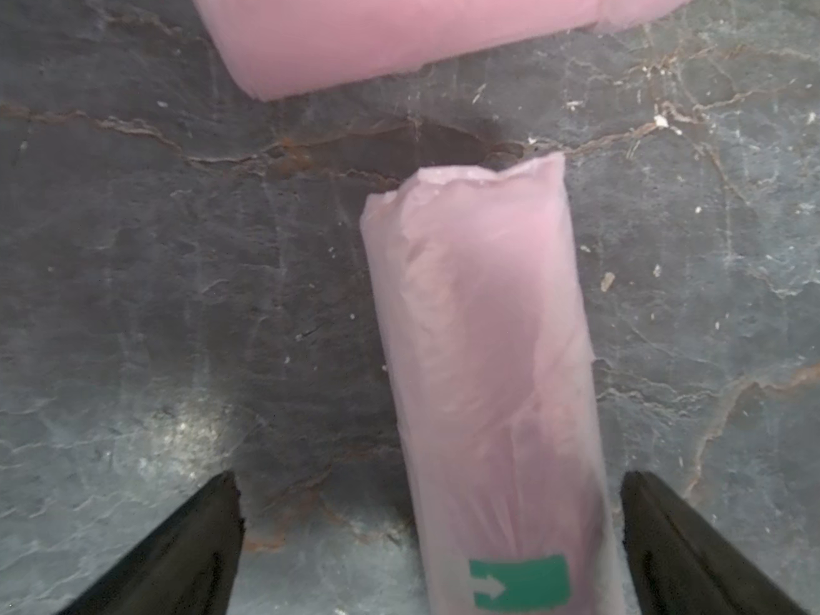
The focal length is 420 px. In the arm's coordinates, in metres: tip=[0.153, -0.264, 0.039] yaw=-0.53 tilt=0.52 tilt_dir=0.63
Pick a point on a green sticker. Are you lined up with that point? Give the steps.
Green sticker: pixel (518, 585)
Going straight down, the gripper lands at: (426, 501)
Gap right in the picture: about 0.016 m
Gap up in the picture: about -0.011 m
Picture right, in the arm's axes = (cos(yaw), sin(yaw)) = (cos(-0.53), sin(-0.53)) = (0.863, -0.506)
Picture up, in the arm's axes = (-sin(yaw), cos(yaw)) = (0.506, 0.863)
Move = gap right * picture right + gap up * picture up = 0.016 * (0.863, -0.506) + (-0.011) * (0.506, 0.863) = (0.008, -0.018) m
Goal = tip + move = (0.153, -0.264) + (0.008, -0.018) = (0.161, -0.282) m
Distance to move = sqrt(0.008^2 + (-0.018)^2) = 0.01970 m
Lined up (within 0.02 m)? 0.01970 < 0.02, so yes
